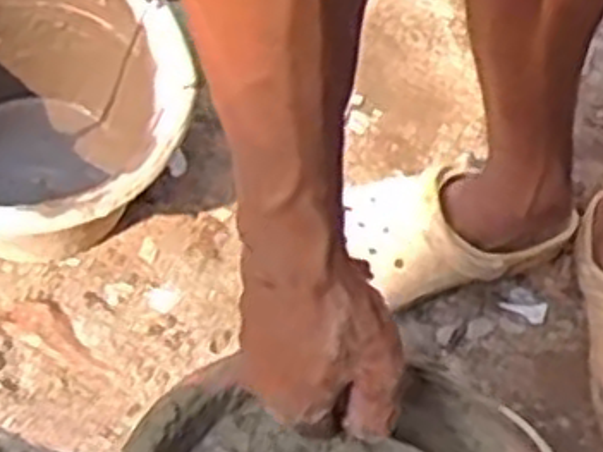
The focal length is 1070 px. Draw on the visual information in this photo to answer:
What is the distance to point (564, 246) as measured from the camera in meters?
0.906

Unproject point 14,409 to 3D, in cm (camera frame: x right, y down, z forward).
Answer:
(-20.9, 13.4, 78.5)

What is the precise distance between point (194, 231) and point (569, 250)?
0.318m

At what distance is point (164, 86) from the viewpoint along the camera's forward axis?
78.9 cm

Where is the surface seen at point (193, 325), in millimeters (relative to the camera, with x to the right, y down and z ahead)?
(-84, 78, 834)

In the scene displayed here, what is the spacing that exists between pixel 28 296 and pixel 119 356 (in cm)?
9.0

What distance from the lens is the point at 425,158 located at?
95.5 centimetres

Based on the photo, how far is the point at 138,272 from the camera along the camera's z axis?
2.831 feet

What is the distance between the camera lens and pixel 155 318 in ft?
2.747

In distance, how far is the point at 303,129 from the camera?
44.0 centimetres

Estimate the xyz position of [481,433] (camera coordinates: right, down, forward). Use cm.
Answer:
(10.9, 12.6, 64.3)

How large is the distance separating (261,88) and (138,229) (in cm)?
48.1

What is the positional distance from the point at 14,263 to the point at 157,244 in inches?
4.51

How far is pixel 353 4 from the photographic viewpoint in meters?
0.426

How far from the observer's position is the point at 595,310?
0.817m

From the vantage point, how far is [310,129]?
441 mm
